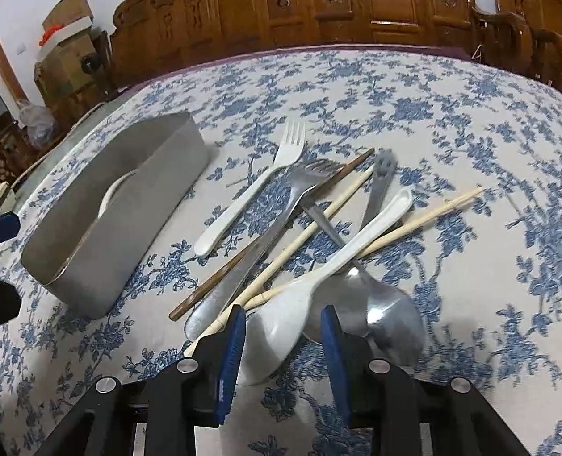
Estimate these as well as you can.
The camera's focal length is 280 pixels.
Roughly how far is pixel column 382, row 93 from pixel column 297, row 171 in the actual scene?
Best guess: 196 millimeters.

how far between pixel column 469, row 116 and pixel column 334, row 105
I'd say 163 millimeters.

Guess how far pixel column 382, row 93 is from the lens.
About 306 millimeters.

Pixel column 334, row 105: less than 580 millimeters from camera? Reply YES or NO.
YES

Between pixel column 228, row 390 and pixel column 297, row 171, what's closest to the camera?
Closer: pixel column 228, row 390

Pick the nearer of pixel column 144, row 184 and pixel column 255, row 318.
Going with pixel column 255, row 318.

